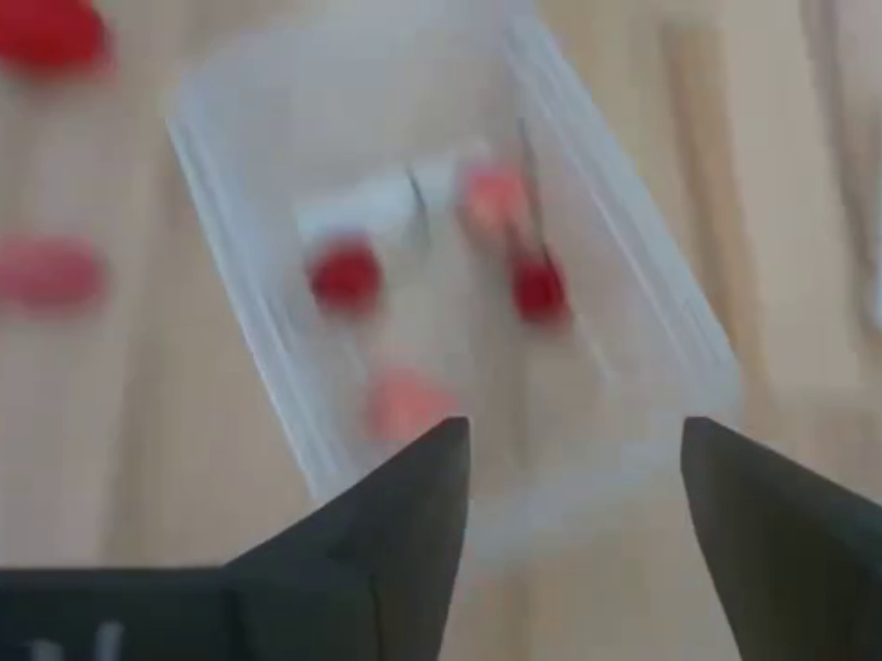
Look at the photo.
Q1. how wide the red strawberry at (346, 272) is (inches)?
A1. 1.0 inches

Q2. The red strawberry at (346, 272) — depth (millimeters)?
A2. 221 millimeters

